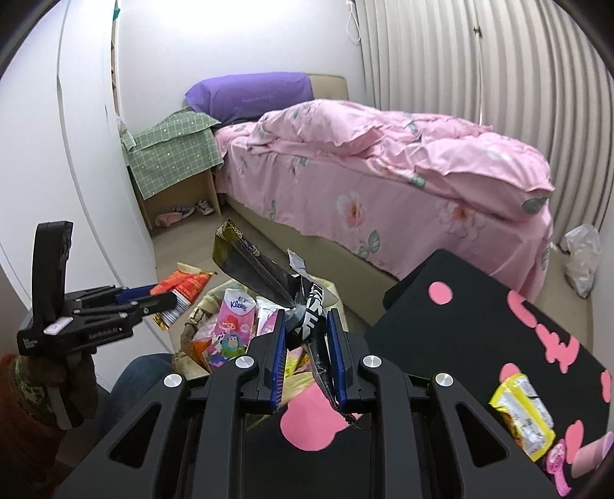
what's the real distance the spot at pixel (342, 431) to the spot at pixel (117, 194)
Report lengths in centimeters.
114cm
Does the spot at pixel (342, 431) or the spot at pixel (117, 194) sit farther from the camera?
the spot at pixel (117, 194)
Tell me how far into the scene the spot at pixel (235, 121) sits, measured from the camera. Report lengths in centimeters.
156cm
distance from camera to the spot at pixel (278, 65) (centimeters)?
166cm
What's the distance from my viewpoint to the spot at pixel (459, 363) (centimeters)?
22cm
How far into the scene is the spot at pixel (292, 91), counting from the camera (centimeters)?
172cm
